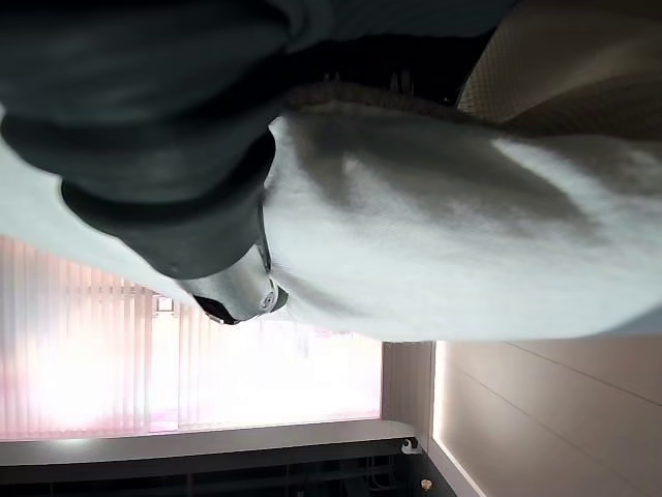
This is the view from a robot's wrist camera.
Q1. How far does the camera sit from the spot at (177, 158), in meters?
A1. Close to 0.073 m.

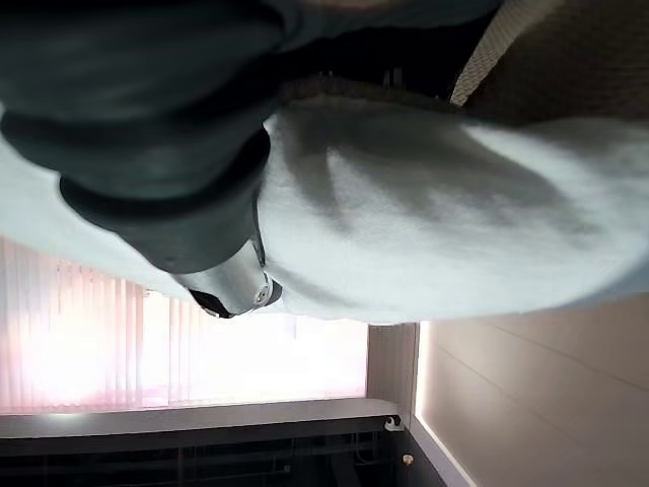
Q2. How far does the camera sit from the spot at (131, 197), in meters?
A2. Close to 0.081 m.

